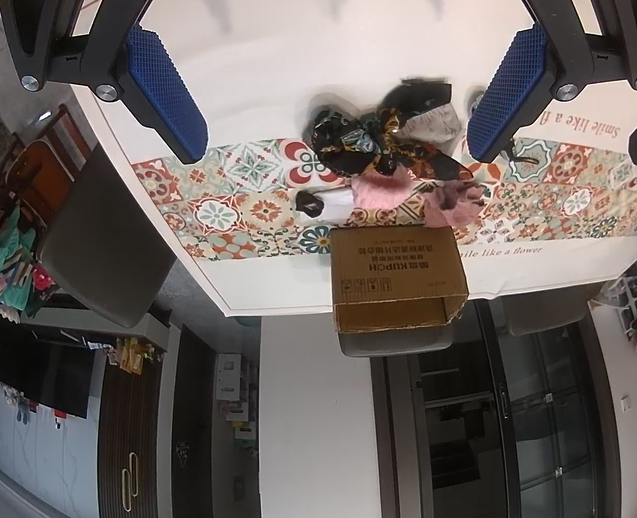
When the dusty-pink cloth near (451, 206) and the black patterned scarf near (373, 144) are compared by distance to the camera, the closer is the black patterned scarf.
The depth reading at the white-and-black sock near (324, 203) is 20 inches.
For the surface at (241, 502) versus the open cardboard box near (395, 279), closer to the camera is the open cardboard box near (395, 279).
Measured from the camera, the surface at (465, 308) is 105 inches away.
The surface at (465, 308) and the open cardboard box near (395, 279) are 99 inches apart.
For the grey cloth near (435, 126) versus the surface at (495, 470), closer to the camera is the grey cloth near (435, 126).
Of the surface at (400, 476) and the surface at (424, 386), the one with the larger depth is the surface at (424, 386).
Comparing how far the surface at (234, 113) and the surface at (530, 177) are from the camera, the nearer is the surface at (234, 113).
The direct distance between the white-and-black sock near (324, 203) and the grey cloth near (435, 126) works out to 9 inches.
